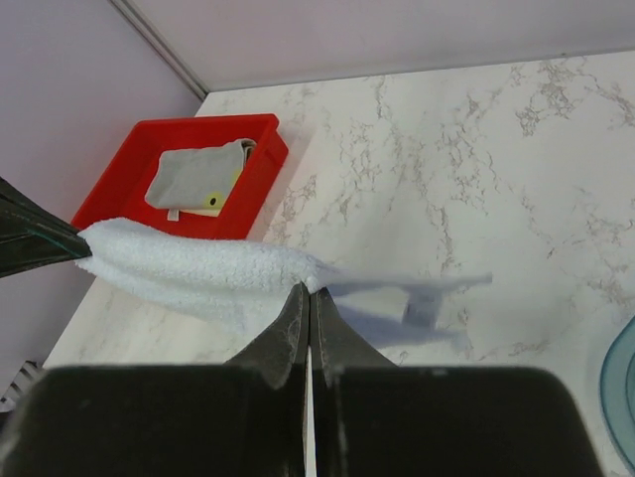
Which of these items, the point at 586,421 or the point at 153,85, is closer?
the point at 586,421

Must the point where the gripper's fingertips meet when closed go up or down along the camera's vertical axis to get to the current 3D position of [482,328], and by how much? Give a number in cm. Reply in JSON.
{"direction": "down", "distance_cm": 7.4}

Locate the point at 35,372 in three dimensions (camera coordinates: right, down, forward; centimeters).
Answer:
(-54.7, 25.8, 74.8)

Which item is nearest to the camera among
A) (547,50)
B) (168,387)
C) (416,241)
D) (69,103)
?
(168,387)

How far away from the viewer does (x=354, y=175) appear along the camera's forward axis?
1.979 ft

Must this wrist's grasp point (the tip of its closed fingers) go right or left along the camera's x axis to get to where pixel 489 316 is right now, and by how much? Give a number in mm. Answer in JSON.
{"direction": "right", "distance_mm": 189}

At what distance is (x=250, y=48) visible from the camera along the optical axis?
78.3 centimetres

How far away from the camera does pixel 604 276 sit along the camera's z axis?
0.383 m

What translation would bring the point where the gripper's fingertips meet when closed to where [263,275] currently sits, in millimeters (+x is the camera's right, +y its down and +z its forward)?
(-23, -3, 37)

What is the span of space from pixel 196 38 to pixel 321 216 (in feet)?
1.718

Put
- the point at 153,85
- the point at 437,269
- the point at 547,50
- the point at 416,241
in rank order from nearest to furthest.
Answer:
the point at 437,269 < the point at 416,241 < the point at 547,50 < the point at 153,85

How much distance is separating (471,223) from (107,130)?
0.776 meters

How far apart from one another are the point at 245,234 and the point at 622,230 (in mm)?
499

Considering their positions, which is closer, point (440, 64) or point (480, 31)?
point (480, 31)

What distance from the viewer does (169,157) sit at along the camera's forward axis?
2.548 feet

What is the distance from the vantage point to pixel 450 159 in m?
0.534

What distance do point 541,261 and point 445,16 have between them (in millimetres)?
379

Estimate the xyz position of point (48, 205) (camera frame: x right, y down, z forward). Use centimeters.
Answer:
(-54.2, -7.0, 77.8)

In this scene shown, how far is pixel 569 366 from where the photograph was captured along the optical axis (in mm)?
362

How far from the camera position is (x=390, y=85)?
2.173 feet

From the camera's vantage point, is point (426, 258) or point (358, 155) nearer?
point (426, 258)

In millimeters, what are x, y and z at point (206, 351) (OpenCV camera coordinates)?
(-161, 165, 574)

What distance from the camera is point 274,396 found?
44mm

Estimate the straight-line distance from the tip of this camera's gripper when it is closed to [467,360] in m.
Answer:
0.321

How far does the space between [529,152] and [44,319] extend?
93.2cm

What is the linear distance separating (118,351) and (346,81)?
2.076 feet

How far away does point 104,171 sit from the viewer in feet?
2.765
